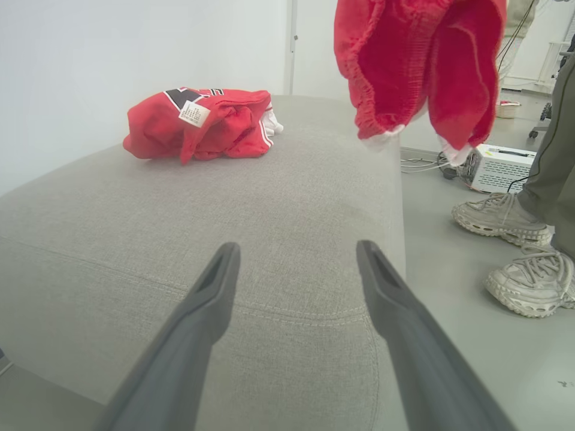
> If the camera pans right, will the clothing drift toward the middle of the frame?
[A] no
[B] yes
A
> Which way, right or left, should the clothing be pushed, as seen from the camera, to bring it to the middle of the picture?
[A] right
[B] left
A
